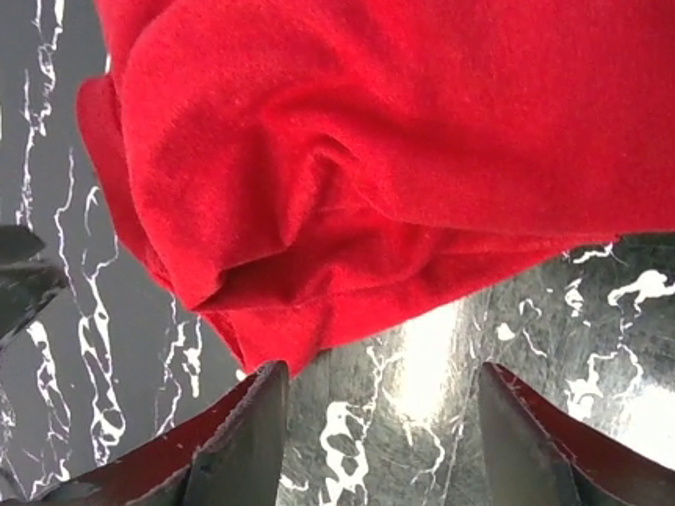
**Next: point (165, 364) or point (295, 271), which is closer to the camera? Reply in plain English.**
The nearer one is point (295, 271).

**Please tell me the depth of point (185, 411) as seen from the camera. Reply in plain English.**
Maybe 0.327 m.

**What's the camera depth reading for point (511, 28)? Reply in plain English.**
About 0.148 m from the camera.

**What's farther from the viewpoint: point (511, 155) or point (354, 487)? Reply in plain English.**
Point (354, 487) is the more distant one.

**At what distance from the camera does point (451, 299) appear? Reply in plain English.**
I'd say 0.233 m.

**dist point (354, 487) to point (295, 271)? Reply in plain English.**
Looks like 0.117 m.

